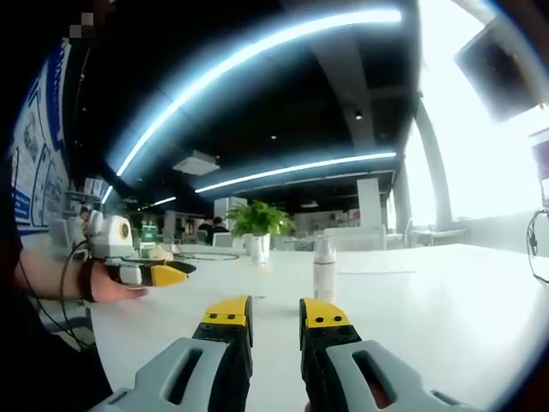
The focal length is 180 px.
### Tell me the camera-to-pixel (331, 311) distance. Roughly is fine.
9 cm

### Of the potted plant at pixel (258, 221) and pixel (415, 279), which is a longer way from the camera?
The potted plant at pixel (258, 221)

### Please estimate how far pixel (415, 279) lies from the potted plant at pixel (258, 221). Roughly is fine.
77 cm

